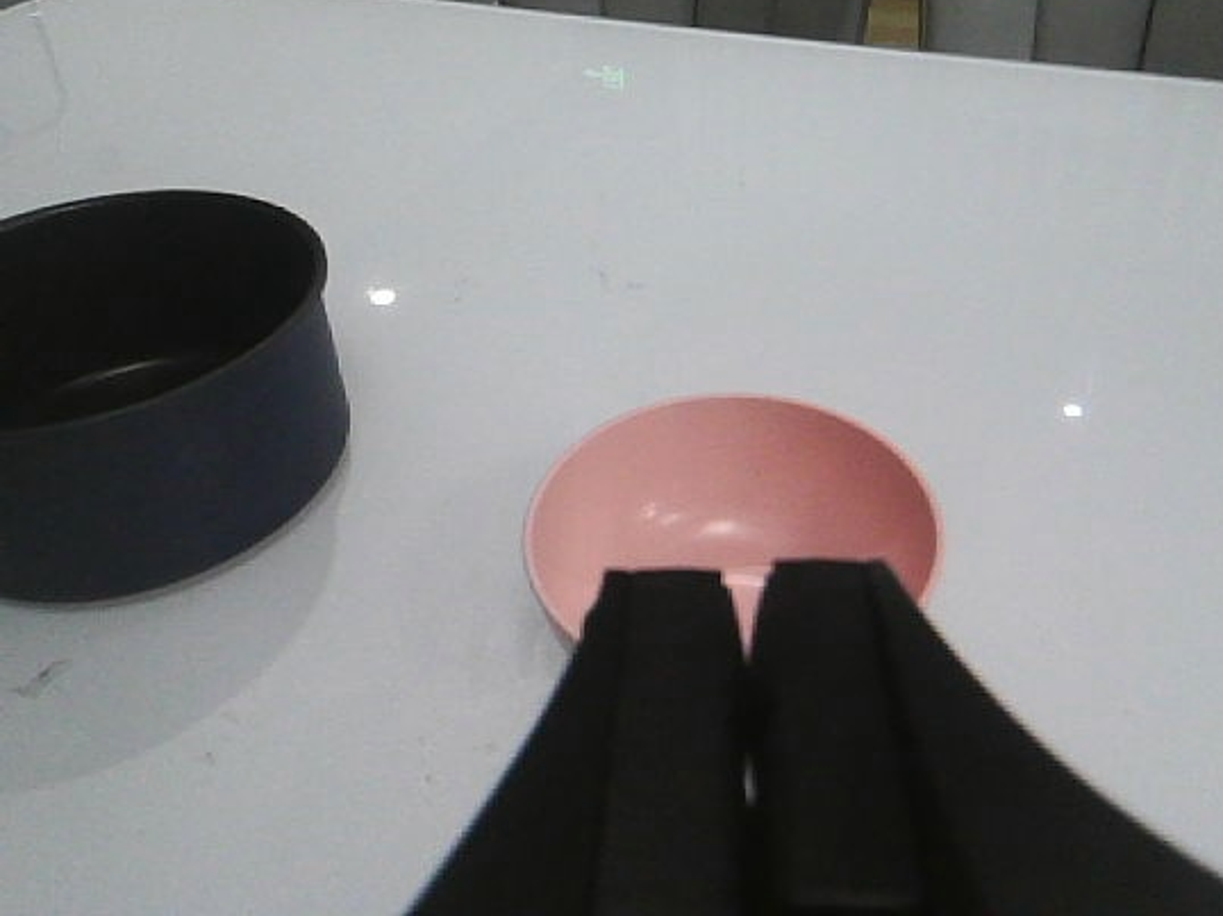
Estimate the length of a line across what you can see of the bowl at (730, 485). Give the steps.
Physical size ≈ 13.0 cm
Edges: (528, 518), (937, 518)
Size in pixels = 937 - 528 = 409 px
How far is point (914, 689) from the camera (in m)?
0.088
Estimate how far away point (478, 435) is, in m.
0.484
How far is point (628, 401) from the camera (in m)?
0.505
